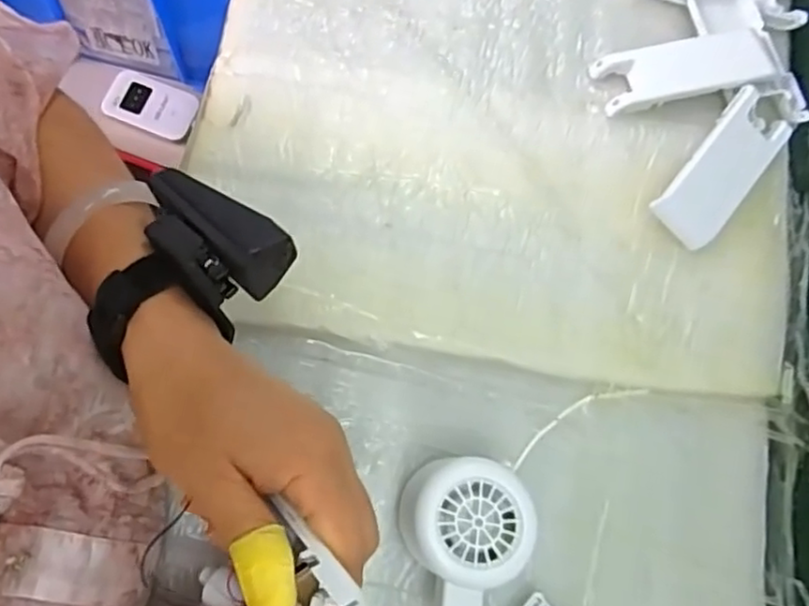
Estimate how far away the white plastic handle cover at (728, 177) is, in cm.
38.9
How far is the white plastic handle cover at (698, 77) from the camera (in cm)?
40.5
